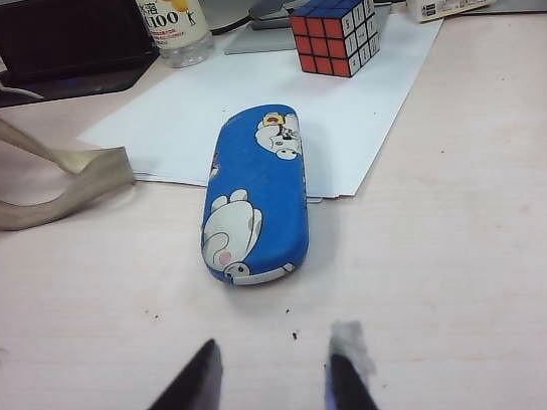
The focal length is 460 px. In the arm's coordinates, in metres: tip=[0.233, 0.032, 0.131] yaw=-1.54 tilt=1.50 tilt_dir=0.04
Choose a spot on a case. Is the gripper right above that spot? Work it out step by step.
Case: at (254, 218)
Going straight down, the gripper lands: below the image
Gap right in the image ≈ -0.046 m
Gap up in the image ≈ 0.132 m
Image right, in the arm's axes = (cos(yaw), sin(yaw)) = (cos(-1.54), sin(-1.54)) = (0.031, -1.000)
Image up, in the arm's axes = (-sin(yaw), cos(yaw)) = (1.000, 0.031)
Move = gap right · image right + gap up · image up = -0.046 · (0.031, -1.000) + 0.132 · (1.000, 0.031) = (0.131, 0.050) m
Goal = tip + move = (0.233, 0.032) + (0.131, 0.050) = (0.364, 0.082) m
Distance to move = √(0.131² + 0.050²) = 0.140 m
Lined up (within 0.02 m)? 0.140 ≥ 0.02, so no
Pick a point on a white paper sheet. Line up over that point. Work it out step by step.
White paper sheet: at (167, 129)
Going straight down, the gripper lands: below the image
Gap right in the image ≈ -0.161 m
Gap up in the image ≈ 0.308 m
Image right, in the arm's axes = (cos(yaw), sin(yaw)) = (cos(-1.54), sin(-1.54)) = (0.031, -1.000)
Image up, in the arm's axes = (-sin(yaw), cos(yaw)) = (1.000, 0.031)
Move = gap right · image right + gap up · image up = -0.161 · (0.031, -1.000) + 0.308 · (1.000, 0.031) = (0.303, 0.171) m
Goal = tip + move = (0.233, 0.032) + (0.303, 0.171) = (0.536, 0.203) m
Distance to move = √(0.303² + 0.171²) = 0.348 m
Lined up to begin with (within 0.02 m)? 0.348 ≥ 0.02, so no
